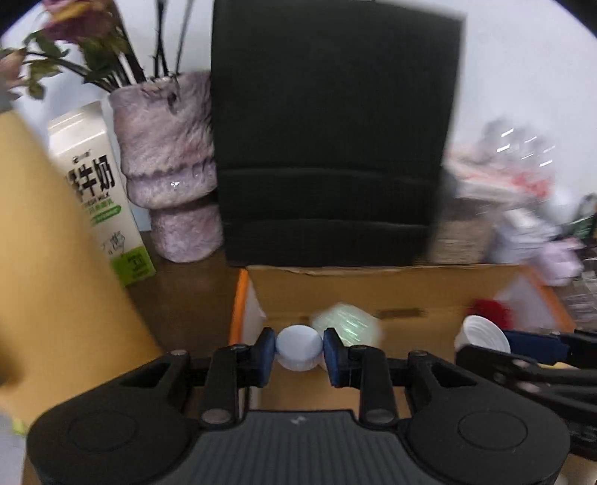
[request] Next, the distance between the milk carton at (99, 190) and the point at (124, 88).
[reply] Approximately 0.111 meters.
[request] distance from camera to the milk carton at (99, 190)?
[reply] Depth: 0.230 meters.
[request] is the point at (472, 284) closer than 0.21 meters to the camera
Reply YES or NO.
[reply] NO.
